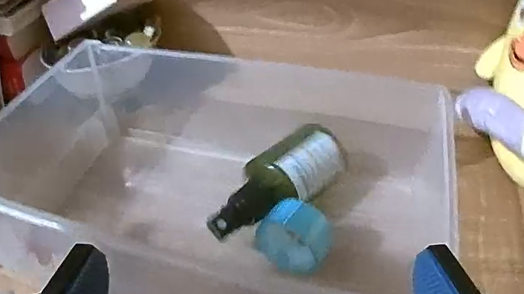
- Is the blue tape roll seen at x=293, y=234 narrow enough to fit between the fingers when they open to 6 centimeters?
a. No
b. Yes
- b
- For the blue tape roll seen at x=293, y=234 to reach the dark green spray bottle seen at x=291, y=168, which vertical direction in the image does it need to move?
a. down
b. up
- b
